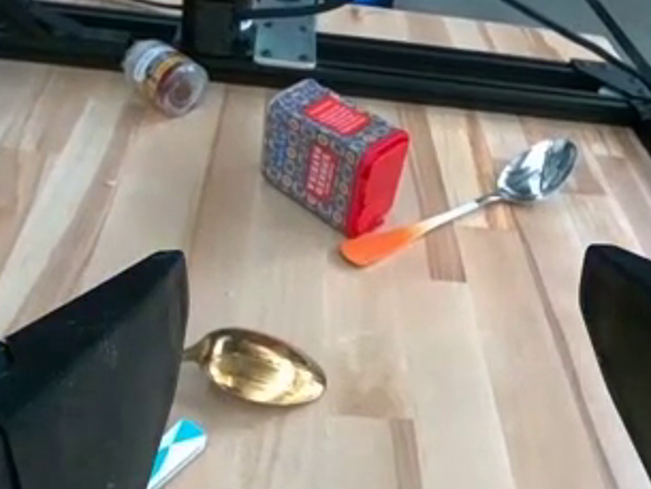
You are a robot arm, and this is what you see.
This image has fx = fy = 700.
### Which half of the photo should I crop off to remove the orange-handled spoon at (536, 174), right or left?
Right

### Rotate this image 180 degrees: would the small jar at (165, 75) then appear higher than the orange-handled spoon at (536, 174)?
No

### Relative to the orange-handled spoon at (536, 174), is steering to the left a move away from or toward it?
Away from

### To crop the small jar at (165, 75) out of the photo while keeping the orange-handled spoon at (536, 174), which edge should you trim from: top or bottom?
Top

